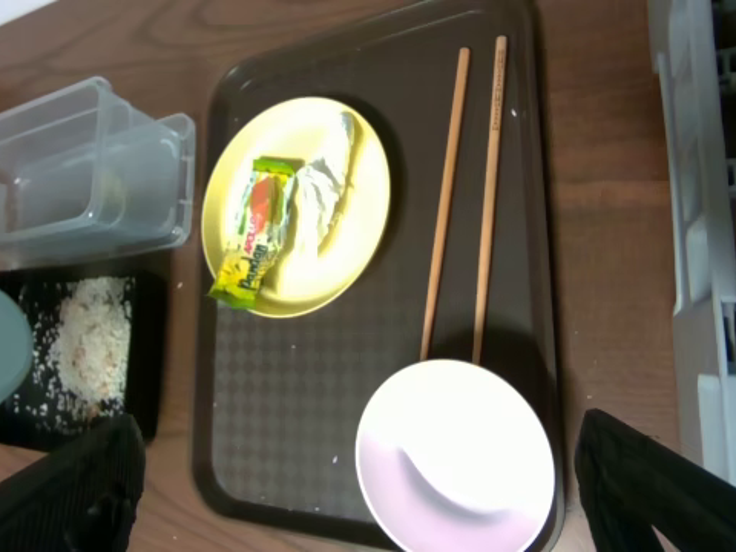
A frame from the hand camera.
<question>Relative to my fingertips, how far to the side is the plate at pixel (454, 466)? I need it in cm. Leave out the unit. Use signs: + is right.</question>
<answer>+6.9</answer>
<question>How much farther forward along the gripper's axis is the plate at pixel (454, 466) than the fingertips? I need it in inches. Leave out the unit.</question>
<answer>6.9</answer>
